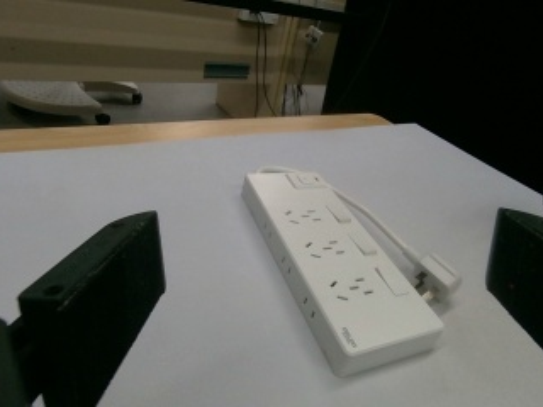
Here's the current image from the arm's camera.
* **viewer distance to pixel (x=253, y=151):** 478 mm
* **pixel (x=33, y=41) depth estimate:** 1187 mm
* **farther item, pixel (x=241, y=116) vs pixel (x=284, y=51):** pixel (x=241, y=116)
* **farther object (pixel (x=177, y=85) | pixel (x=457, y=372)):** pixel (x=177, y=85)
* **pixel (x=94, y=187) distance to camera:** 355 mm
* **pixel (x=94, y=187) to pixel (x=253, y=151) straight line:** 197 mm
* **true distance pixel (x=33, y=41) to pixel (x=177, y=85):** 1235 mm
